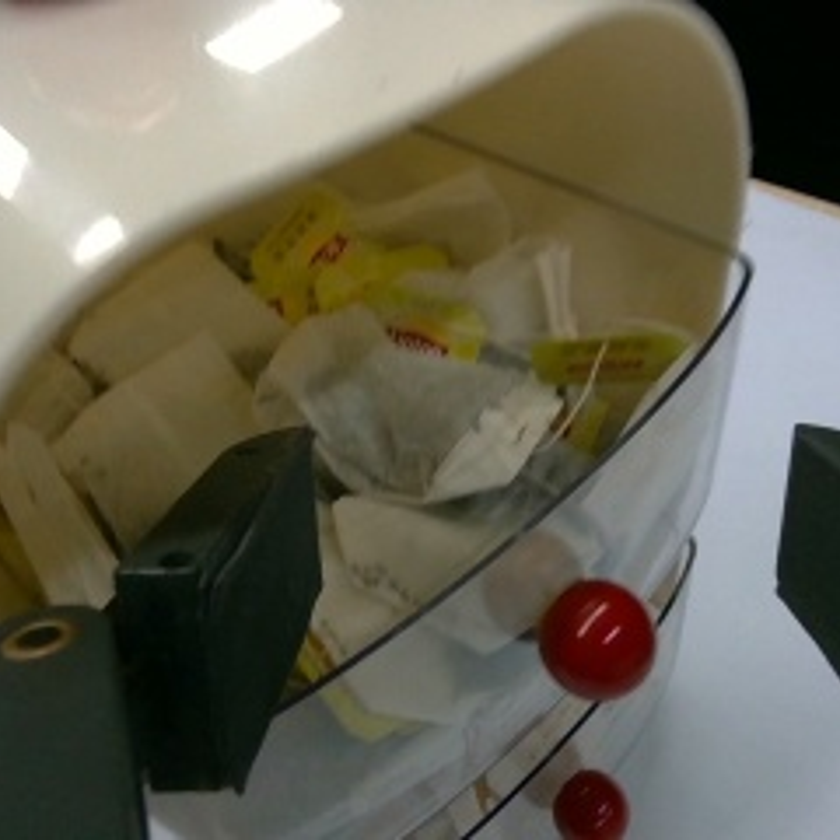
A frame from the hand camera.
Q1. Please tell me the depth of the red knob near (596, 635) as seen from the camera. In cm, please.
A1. 10.2 centimetres

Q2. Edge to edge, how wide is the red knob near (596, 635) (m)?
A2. 0.016 metres

